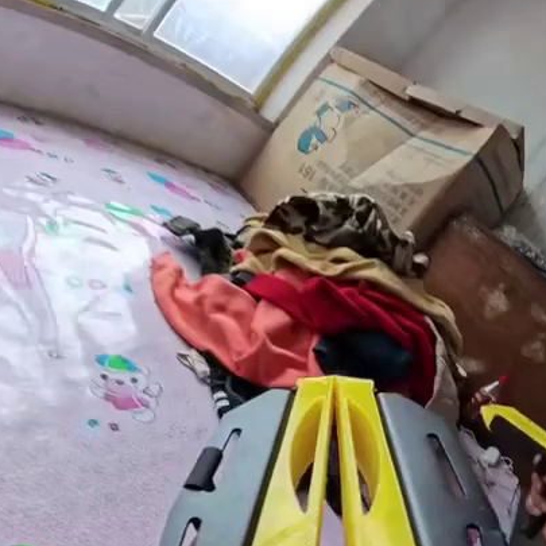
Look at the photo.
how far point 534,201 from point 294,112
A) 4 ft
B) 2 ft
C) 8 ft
A)
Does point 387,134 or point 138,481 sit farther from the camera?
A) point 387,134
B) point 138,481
A)
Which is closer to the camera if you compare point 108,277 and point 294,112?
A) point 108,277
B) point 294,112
A)
